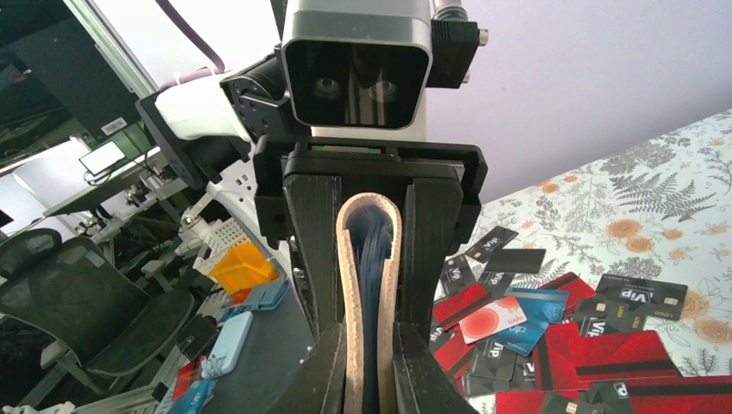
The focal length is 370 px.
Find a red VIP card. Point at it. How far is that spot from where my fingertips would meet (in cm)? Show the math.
Where the fingertips would meet: pixel (375, 342), depth ≈ 9.5 cm
Red VIP card: pixel (626, 355), depth ≈ 38.3 cm
Ahead = object depth − fingertip depth = 38.3 − 9.5 = 28.8 cm
Right of the fingertips ≈ 26.9 cm
Down from the fingertips ≈ 11.8 cm
Distance = √(ahead² + right² + down²) = √(28.8² + 26.9² + 11.8²) = 41.1 cm
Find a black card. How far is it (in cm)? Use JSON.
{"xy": [499, 236], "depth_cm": 64.3}
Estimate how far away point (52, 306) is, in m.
1.896
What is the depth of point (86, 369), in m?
1.886
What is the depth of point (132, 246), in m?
3.120
